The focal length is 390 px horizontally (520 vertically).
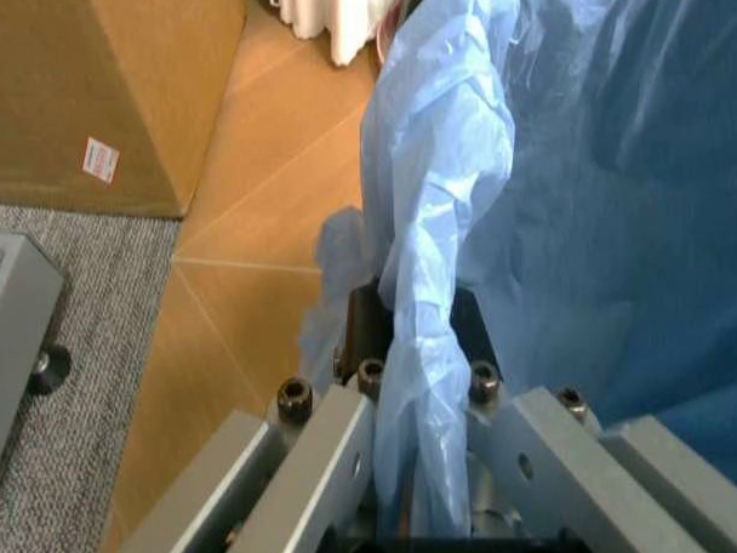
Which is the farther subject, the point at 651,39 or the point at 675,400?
the point at 675,400

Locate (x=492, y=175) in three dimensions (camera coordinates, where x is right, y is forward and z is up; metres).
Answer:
(0.033, 0.104, 0.020)

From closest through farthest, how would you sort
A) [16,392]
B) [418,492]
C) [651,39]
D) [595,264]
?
[418,492] → [651,39] → [595,264] → [16,392]

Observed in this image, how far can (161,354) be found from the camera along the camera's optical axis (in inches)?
16.89

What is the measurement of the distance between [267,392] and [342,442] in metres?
0.366

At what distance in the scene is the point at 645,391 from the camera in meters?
0.219

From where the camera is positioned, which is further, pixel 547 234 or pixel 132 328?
pixel 132 328

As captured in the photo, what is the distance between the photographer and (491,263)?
0.246 m

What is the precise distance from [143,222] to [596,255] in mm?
494

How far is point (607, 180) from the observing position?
8.13 inches

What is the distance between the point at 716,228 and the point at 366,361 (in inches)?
7.66

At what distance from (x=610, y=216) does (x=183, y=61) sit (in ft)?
1.460

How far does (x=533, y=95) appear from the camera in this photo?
187 mm

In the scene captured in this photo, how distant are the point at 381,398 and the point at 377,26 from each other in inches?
24.18

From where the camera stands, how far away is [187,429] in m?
0.401

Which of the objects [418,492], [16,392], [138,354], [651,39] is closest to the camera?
[418,492]

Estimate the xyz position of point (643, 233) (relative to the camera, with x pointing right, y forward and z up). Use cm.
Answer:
(15.0, 20.9, 1.8)

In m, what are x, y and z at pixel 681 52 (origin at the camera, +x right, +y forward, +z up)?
(0.136, 0.165, 0.073)

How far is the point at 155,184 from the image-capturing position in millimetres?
442

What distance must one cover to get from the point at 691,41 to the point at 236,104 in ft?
1.779

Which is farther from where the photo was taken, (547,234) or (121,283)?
(121,283)

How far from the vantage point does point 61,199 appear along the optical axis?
1.524ft

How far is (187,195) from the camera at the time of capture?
47.9cm
